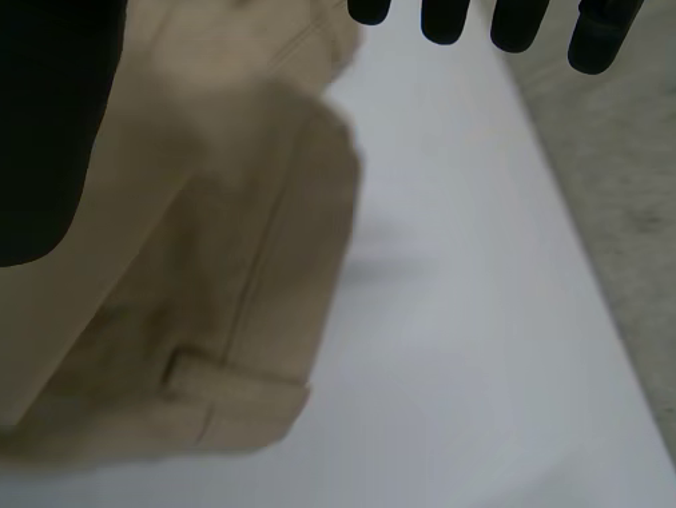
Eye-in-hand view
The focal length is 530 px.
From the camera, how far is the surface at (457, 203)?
I'd estimate 16.5 in.
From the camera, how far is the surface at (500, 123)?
I'd estimate 21.7 in.
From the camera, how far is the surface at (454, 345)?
I'd estimate 13.5 in.
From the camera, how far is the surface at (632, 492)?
I'd estimate 17.6 in.
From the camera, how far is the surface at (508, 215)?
I'd estimate 18.7 in.
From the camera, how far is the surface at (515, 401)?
I'd estimate 14.5 in.
